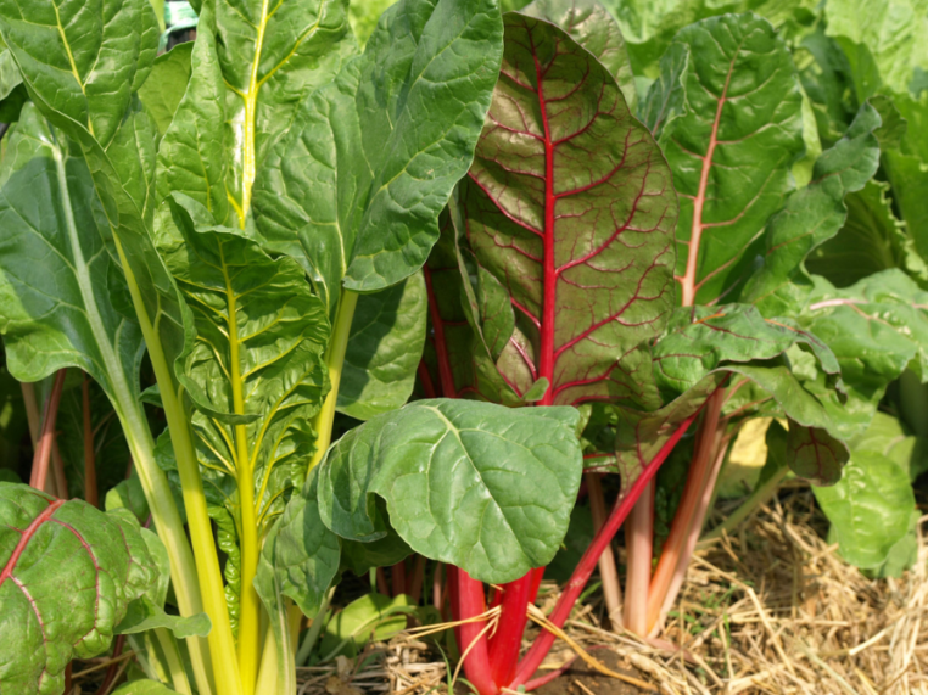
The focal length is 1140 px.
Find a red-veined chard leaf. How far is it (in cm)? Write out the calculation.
Pixel: (570, 216)
Endpoints: (548, 24), (590, 399)
Size in the image = √((590 - 548)² + (399 - 24)²) = 377 px
Physical size ≈ 25.6 cm
Distance = focal length · physical size / size in the image = 1140 · 25.6 / 377 = 77.4 cm
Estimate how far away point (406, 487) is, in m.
0.621
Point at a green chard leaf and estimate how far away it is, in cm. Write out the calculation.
Pixel: (251, 376)
Endpoints: (236, 612), (240, 235)
Size in the image = √((240 - 236)² + (612 - 235)²) = 377 px
Physical size ≈ 24.0 cm
Distance = focal length · physical size / size in the image = 1140 · 24.0 / 377 = 72.6 cm
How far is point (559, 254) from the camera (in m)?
0.788
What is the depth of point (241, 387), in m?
0.726
